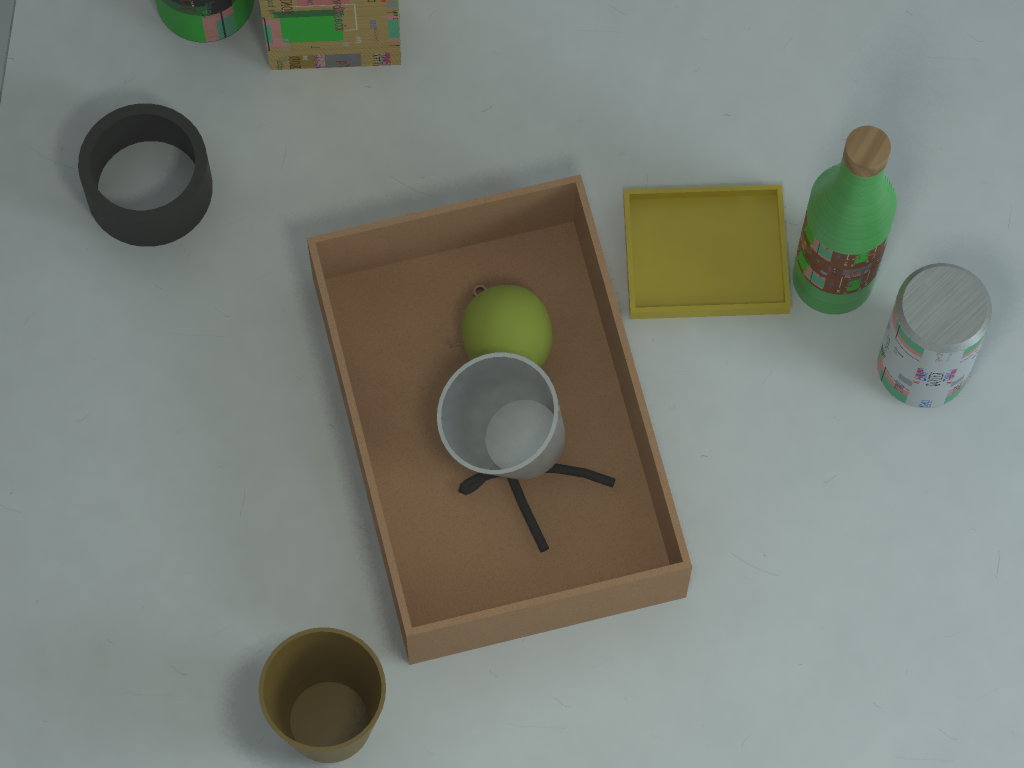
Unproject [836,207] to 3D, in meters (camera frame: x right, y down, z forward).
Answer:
(0.220, -0.120, 2.139)

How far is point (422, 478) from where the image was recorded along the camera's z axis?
224.1cm

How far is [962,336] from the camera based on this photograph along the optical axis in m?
2.151

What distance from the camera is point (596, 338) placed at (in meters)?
2.277

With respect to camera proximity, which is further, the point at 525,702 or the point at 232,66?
the point at 232,66

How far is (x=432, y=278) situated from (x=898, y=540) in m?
0.386

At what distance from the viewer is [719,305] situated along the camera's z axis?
227.5 cm

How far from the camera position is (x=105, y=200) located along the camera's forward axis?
226.4 centimetres

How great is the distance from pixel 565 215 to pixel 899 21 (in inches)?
11.90

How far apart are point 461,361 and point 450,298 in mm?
49

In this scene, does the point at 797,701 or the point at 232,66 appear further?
the point at 232,66

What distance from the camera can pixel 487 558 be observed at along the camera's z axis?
2221 mm

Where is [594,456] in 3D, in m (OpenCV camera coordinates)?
(0.059, 0.052, 2.247)

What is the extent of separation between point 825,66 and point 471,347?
1.187ft

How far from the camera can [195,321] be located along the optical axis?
7.493ft

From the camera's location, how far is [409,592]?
2.212 metres
